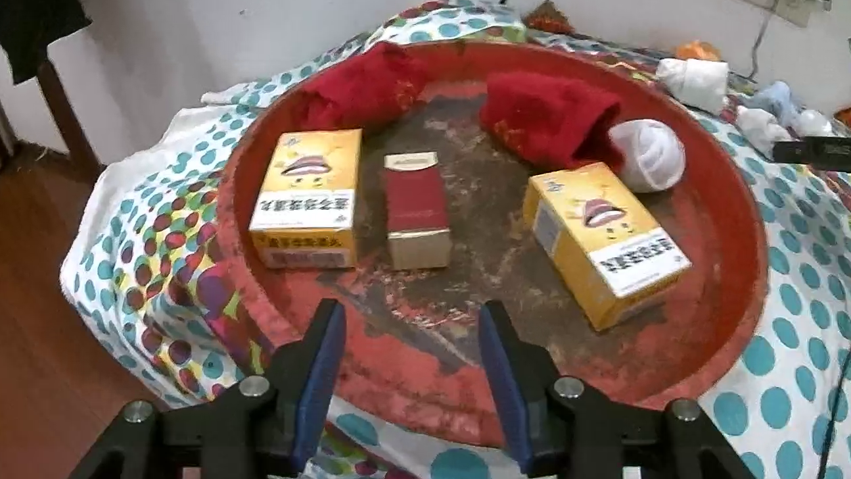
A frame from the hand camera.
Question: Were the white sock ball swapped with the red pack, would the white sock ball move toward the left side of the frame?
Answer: yes

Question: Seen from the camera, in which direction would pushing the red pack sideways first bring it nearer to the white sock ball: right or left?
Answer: right

